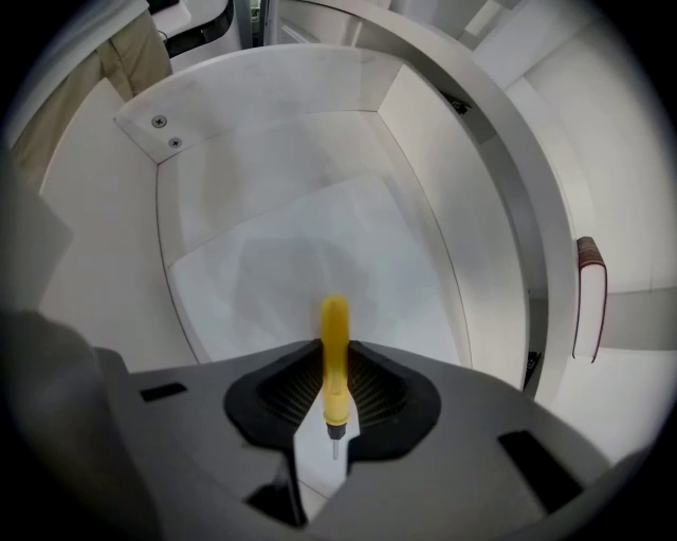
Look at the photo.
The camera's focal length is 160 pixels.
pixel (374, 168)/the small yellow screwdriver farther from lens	Pixel (374, 168).
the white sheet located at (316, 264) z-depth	12 centimetres.
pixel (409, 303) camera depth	14 centimetres.
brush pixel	No brush in view.
